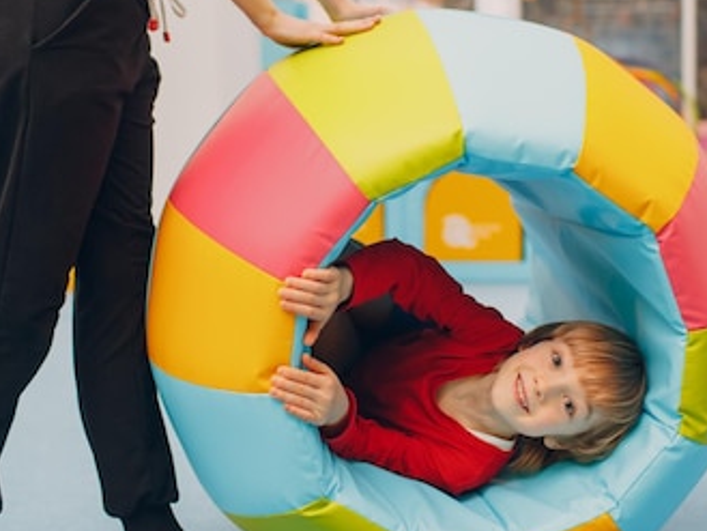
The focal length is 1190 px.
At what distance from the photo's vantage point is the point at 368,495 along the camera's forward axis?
165 cm

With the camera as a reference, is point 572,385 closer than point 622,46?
Yes

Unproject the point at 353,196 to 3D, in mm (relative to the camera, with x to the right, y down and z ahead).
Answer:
(0, -90, 1558)

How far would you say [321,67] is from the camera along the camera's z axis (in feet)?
5.57

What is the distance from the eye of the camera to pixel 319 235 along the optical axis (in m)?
1.56

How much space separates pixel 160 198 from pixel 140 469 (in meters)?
2.63

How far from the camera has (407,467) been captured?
183 cm

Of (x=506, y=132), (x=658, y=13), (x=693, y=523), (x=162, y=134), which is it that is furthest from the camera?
(x=658, y=13)

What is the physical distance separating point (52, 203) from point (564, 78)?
0.73 m

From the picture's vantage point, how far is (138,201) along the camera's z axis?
180 cm

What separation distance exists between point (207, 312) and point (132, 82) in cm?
35

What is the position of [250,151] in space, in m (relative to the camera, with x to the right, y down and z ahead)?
(-0.14, -0.16, 1.67)

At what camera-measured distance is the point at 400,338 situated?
2122 mm

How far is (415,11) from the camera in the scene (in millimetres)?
1789

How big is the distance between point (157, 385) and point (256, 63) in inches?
109

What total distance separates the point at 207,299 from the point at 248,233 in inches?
4.2

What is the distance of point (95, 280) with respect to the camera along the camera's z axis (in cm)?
176

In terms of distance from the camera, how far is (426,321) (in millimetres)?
2085

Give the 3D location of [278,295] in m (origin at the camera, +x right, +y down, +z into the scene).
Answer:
(-0.10, 0.04, 1.57)

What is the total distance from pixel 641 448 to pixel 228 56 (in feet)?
8.61

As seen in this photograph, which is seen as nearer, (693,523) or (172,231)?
(172,231)

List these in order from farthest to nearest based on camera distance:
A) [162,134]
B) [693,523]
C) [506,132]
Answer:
1. [162,134]
2. [693,523]
3. [506,132]
